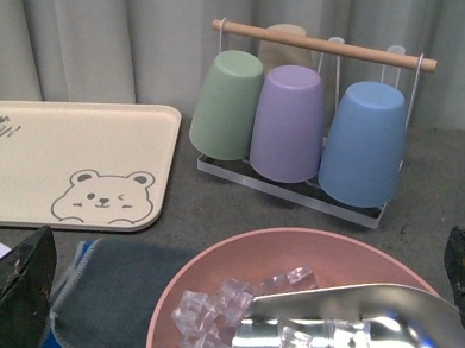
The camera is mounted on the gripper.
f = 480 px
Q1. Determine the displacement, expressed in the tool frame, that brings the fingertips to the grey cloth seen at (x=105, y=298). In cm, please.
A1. It's 9.5 cm left, 26.7 cm down and 21.2 cm forward.

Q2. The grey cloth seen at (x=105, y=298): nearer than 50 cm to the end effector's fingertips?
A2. Yes

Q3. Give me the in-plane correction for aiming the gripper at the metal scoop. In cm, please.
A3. Correction is 12.1 cm right and 18.0 cm down.

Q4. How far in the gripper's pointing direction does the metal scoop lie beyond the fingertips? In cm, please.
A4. Around 12.1 cm forward.

